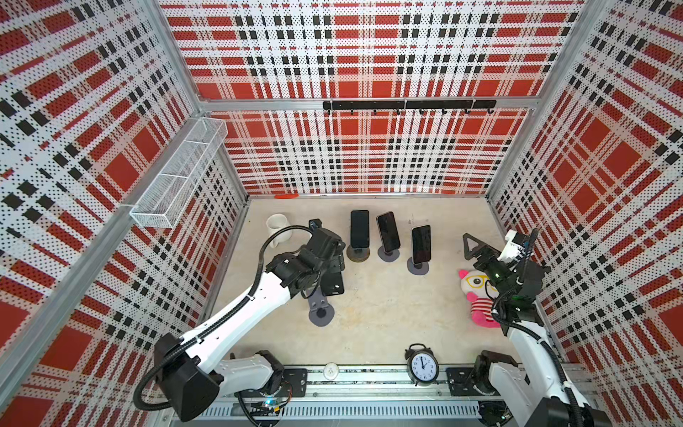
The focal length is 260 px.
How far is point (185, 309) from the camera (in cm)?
85.1
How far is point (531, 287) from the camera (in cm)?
57.5
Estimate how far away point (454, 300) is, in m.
0.917
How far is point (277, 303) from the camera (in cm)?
49.2
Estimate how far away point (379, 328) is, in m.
0.852
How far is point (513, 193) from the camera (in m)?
1.109
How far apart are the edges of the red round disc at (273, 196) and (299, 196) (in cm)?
12.5
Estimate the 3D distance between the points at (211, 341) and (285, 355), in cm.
45.0
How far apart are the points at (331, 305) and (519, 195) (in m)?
0.869
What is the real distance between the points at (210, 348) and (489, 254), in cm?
65.2
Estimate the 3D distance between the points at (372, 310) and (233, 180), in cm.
81.3
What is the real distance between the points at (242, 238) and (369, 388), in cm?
74.1
